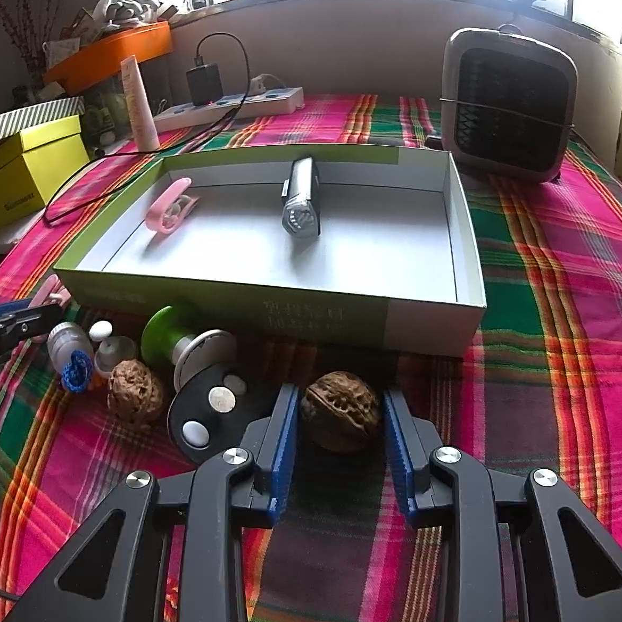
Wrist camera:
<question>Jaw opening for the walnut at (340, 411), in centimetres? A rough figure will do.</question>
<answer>3 centimetres</answer>
